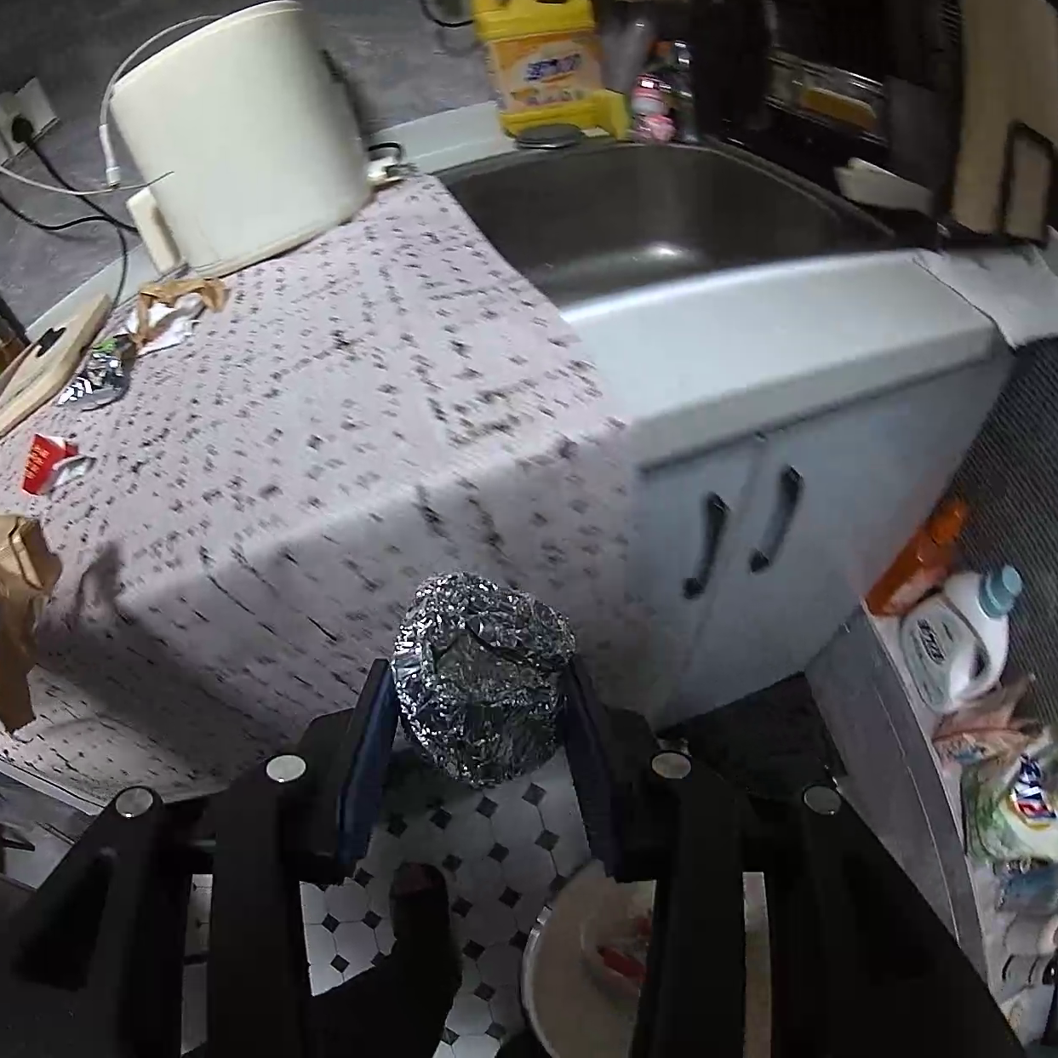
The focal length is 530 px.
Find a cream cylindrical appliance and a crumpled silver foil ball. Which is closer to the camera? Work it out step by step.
Cream cylindrical appliance: at (237, 134), depth ≈ 31.3 cm
Crumpled silver foil ball: at (483, 676), depth ≈ 10.7 cm
Compare the depths: 10.7 < 31.3
Closer to the camera: crumpled silver foil ball
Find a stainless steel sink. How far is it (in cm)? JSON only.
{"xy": [654, 206], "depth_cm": 49.2}
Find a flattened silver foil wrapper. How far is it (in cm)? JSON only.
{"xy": [96, 381], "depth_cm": 35.2}
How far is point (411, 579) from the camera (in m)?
0.256
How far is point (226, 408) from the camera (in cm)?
29.5
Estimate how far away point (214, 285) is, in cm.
39.2
